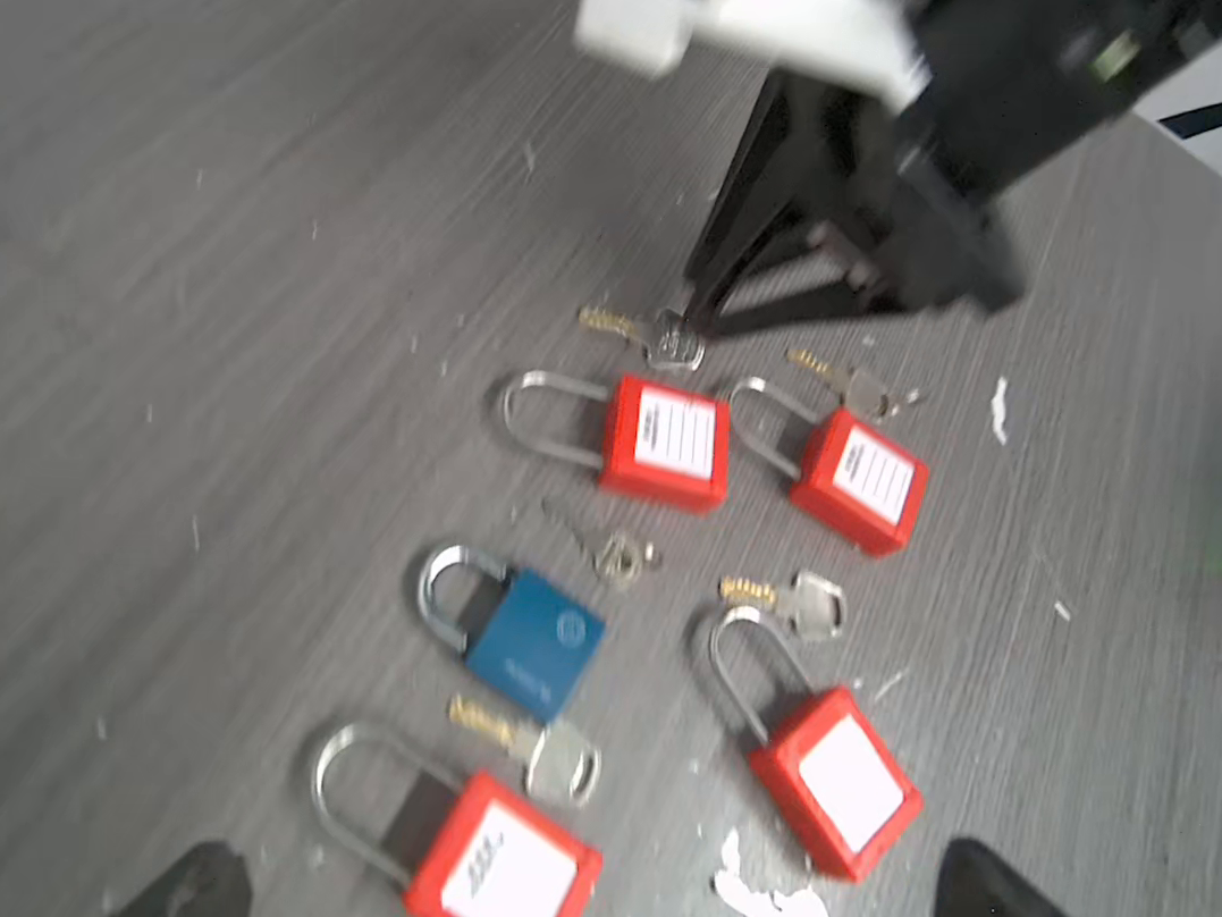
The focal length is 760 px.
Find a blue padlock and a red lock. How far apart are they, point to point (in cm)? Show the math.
Blue padlock: pixel (532, 648), depth ≈ 24.8 cm
Red lock: pixel (842, 790), depth ≈ 25.2 cm
Difference in the image plane ≈ 11.1 cm
Depth difference = 25.2 - 24.8 = 0.4 cm
Straight-line distance = √(difference in the image plane² + depth difference²) = √(11.1² + 0.4²) = 11.1 cm
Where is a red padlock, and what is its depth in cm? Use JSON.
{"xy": [502, 885], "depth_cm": 21.4}
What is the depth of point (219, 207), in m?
0.292
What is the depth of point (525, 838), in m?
0.221
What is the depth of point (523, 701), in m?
0.244
